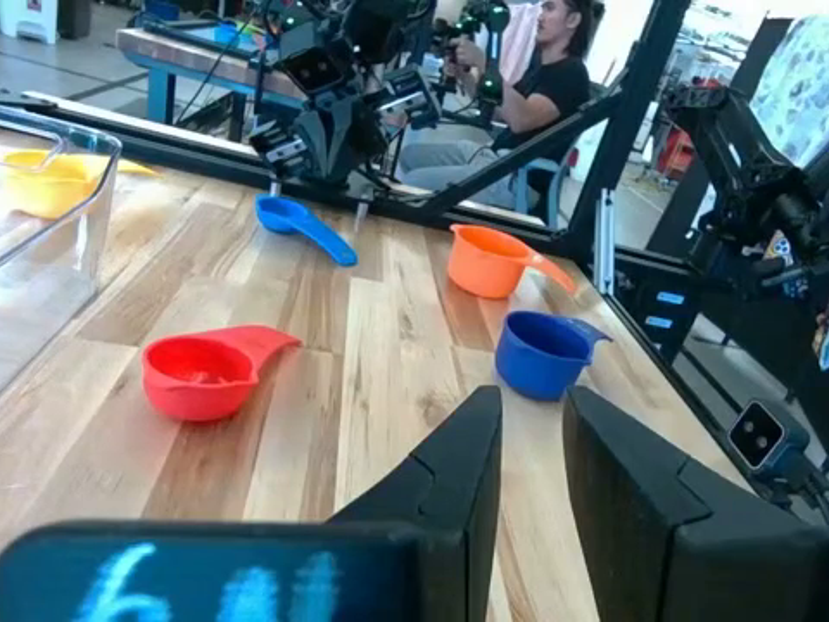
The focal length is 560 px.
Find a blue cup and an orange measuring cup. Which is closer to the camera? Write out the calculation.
Blue cup: at (531, 363), depth ~ 42.8 cm
Orange measuring cup: at (493, 256), depth ~ 58.5 cm
Compare the depths: 42.8 < 58.5
Answer: blue cup
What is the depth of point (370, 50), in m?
0.548
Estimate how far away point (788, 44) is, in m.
3.231
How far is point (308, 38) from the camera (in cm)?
49.9
